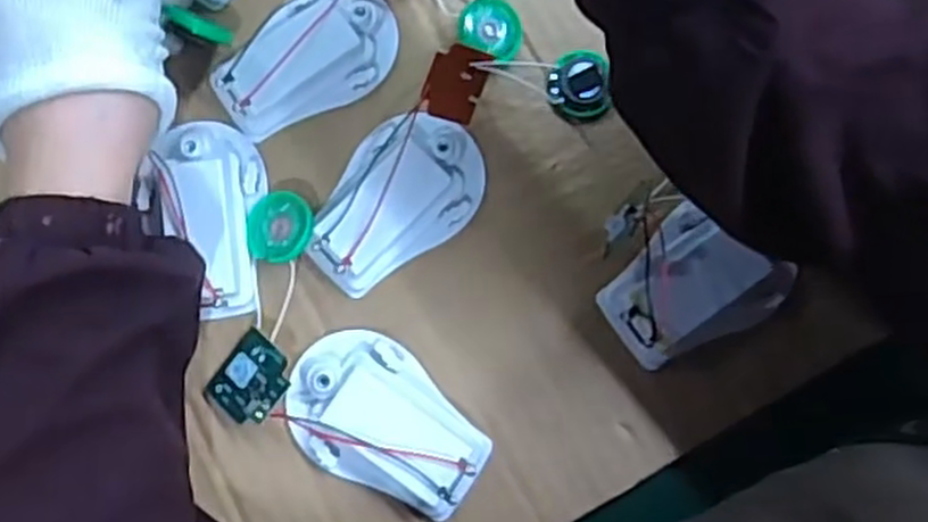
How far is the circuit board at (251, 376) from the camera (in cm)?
34.6
